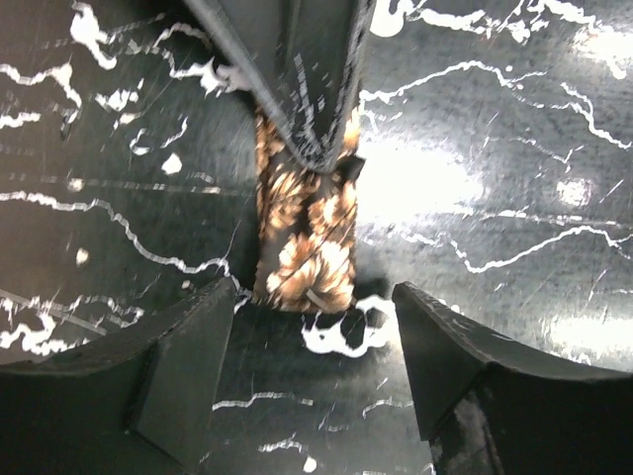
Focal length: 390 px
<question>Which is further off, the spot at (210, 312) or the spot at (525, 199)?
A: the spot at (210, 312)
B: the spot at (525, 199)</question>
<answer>B</answer>
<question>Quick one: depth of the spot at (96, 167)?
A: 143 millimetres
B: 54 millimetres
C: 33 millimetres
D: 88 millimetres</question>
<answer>A</answer>
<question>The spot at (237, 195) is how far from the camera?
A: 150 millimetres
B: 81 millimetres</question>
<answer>A</answer>
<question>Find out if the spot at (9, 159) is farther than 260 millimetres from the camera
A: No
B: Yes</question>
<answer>A</answer>
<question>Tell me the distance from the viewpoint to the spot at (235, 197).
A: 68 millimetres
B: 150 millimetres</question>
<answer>B</answer>
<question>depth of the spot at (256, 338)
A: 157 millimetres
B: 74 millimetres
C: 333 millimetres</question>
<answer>A</answer>
